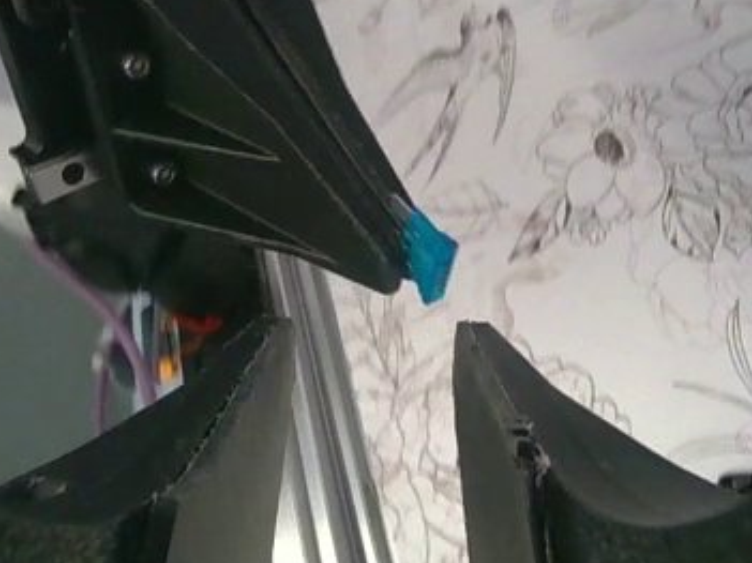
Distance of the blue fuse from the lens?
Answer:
The depth is 0.173 m.
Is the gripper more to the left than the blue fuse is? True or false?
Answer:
True
